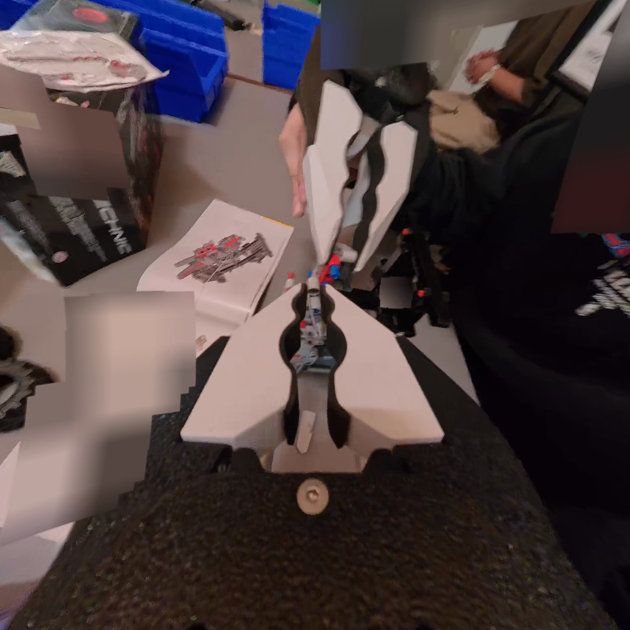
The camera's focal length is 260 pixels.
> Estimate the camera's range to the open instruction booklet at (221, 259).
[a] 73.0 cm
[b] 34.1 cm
b
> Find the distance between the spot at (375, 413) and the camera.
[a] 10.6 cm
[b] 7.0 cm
b
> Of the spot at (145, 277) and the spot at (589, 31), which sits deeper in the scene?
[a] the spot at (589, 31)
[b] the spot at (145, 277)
a
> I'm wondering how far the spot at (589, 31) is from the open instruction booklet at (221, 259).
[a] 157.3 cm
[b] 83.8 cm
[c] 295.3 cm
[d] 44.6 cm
b
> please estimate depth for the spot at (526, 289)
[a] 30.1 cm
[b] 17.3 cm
a
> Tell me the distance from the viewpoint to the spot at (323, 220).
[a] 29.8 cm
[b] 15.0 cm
b
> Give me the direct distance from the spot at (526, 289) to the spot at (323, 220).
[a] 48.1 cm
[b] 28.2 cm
b
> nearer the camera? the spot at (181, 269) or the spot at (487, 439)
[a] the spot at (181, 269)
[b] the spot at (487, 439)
b
